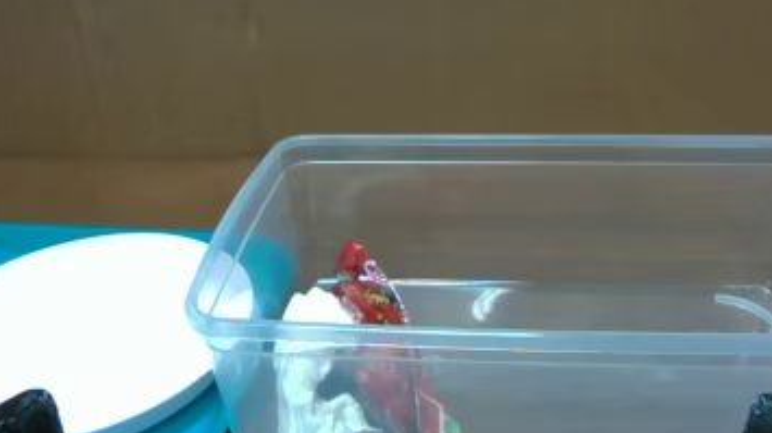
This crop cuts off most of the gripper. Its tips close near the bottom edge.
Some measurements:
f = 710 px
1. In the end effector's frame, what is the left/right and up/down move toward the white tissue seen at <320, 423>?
left 1.3 inches, then down 5.6 inches
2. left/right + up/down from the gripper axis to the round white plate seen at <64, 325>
left 7.8 inches, then down 7.1 inches
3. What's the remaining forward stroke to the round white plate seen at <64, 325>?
around 10.4 inches
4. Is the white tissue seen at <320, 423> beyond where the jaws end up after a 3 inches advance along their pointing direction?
yes
